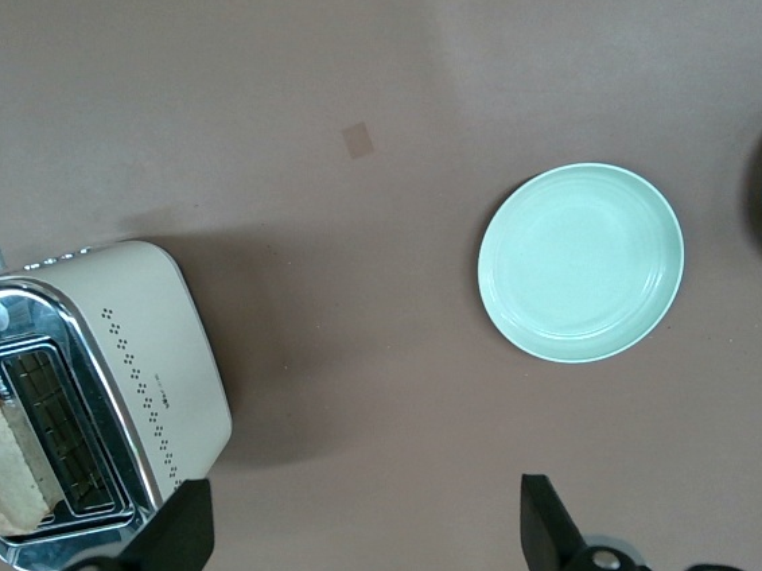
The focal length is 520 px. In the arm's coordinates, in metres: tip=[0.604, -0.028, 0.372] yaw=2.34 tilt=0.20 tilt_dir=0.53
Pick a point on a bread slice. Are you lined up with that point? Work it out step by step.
Bread slice: pixel (14, 488)
Where the gripper would land: (410, 248)
Offset right in the picture ≈ -0.286 m
Offset up in the picture ≈ -0.135 m
Picture right, in the arm's axes = (cos(yaw), sin(yaw)) = (cos(2.34), sin(2.34)) = (-0.696, 0.718)
Picture up, in the arm's axes = (-sin(yaw), cos(yaw)) = (-0.718, -0.696)
Move = offset right · picture right + offset up · picture up = -0.286 · (-0.696, 0.718) + (-0.135) · (-0.718, -0.696) = (0.296, -0.111) m
Goal = tip + move = (0.604, -0.028) + (0.296, -0.111) = (0.900, -0.139) m
Distance to move = √(0.296² + (-0.111)²) = 0.316 m
Lined up (within 0.02 m)? 0.316 ≥ 0.02, so no
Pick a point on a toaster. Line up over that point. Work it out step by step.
Toaster: pixel (89, 340)
Where the gripper would land: (410, 248)
Offset right in the picture ≈ -0.228 m
Offset up in the picture ≈ -0.030 m
Picture right, in the arm's axes = (cos(yaw), sin(yaw)) = (cos(2.34), sin(2.34)) = (-0.696, 0.718)
Picture up, in the arm's axes = (-sin(yaw), cos(yaw)) = (-0.718, -0.696)
Move = offset right · picture right + offset up · picture up = -0.228 · (-0.696, 0.718) + (-0.030) · (-0.718, -0.696) = (0.180, -0.143) m
Goal = tip + move = (0.604, -0.028) + (0.180, -0.143) = (0.784, -0.171) m
Distance to move = √(0.180² + (-0.143)²) = 0.230 m
Lined up to begin with (within 0.02 m)? 0.230 ≥ 0.02, so no
